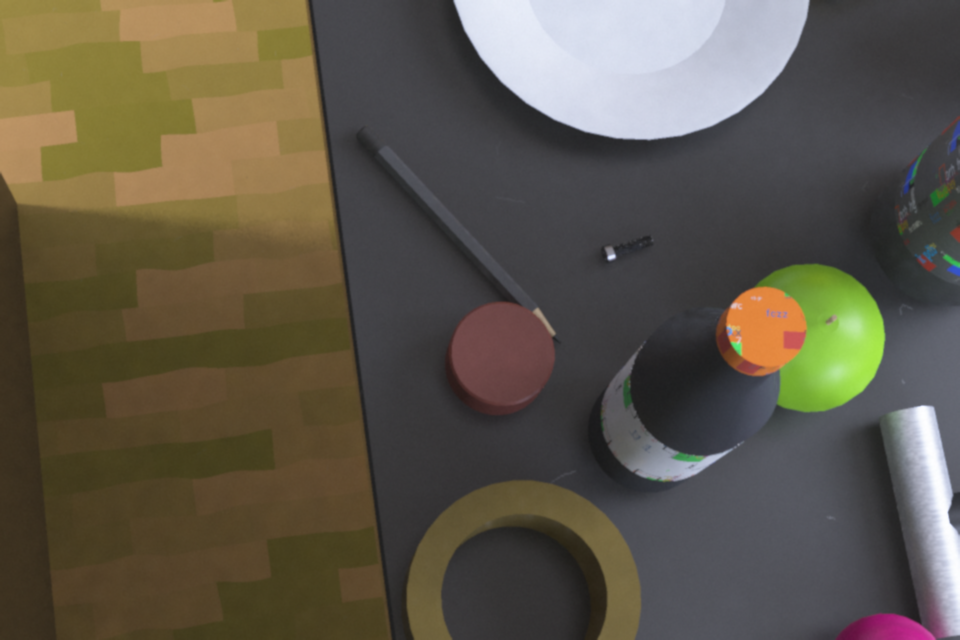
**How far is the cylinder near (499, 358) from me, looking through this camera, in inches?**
33.7 inches

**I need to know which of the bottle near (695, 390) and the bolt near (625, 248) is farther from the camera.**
the bolt

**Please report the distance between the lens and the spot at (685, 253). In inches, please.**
35.7 inches

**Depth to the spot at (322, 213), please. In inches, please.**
67.1 inches

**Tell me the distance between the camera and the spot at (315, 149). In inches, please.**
67.7 inches

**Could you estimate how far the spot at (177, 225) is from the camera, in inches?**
66.5 inches

